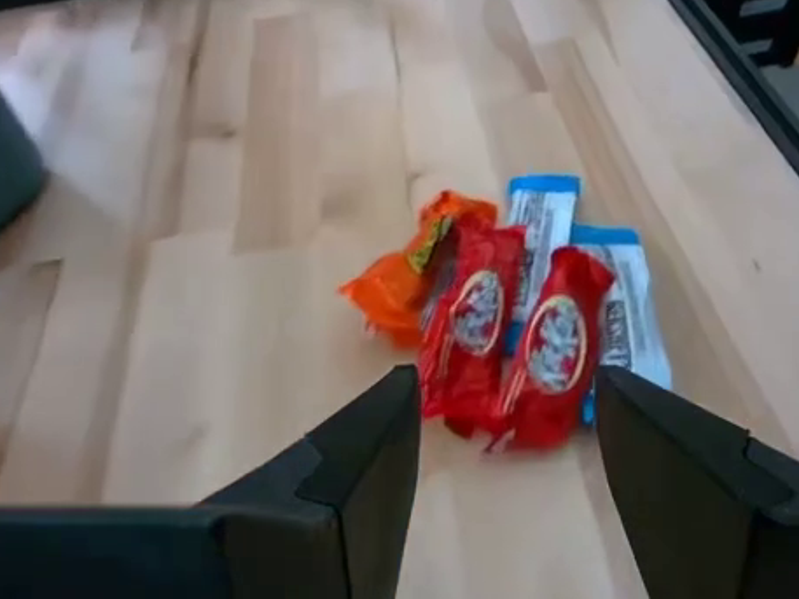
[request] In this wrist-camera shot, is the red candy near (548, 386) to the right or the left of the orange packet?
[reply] right
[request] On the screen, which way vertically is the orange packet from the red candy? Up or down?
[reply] up
